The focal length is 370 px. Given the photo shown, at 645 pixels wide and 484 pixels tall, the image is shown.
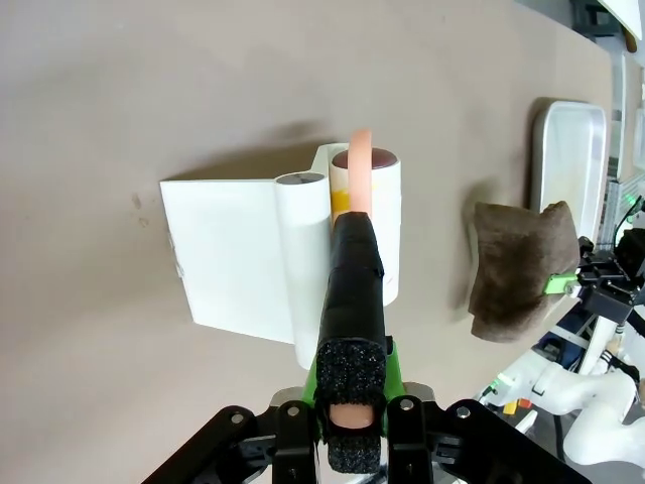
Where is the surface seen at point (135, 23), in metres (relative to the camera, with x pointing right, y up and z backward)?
(-0.111, 0.132, -0.168)

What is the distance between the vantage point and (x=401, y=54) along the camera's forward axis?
0.272m

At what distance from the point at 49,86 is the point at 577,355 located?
2.518m

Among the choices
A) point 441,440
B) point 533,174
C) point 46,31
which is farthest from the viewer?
point 533,174

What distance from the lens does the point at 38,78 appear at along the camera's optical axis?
14.8 cm

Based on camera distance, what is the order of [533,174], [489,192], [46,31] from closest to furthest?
[46,31] → [489,192] → [533,174]

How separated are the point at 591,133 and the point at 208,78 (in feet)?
2.166

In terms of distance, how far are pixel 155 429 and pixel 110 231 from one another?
0.169 metres

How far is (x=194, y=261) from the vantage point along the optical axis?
22.1 centimetres

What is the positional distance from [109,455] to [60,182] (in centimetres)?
22.5

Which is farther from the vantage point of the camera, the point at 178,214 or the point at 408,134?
the point at 408,134

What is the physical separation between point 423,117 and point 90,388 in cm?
35.2

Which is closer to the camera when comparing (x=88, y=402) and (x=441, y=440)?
(x=441, y=440)

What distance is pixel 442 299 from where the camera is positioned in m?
0.400

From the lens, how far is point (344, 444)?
0.104 m

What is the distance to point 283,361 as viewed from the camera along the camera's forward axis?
30.4cm

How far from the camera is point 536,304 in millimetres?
345

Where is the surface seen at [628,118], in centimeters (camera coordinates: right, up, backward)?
(141.8, 60.0, -119.5)

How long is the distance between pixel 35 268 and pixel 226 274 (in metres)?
0.126

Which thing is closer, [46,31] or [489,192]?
[46,31]

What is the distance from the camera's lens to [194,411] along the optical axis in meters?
0.271

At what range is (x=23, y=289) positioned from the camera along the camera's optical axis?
0.577ft

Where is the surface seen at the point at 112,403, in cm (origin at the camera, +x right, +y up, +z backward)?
(-16.1, -11.9, -23.0)
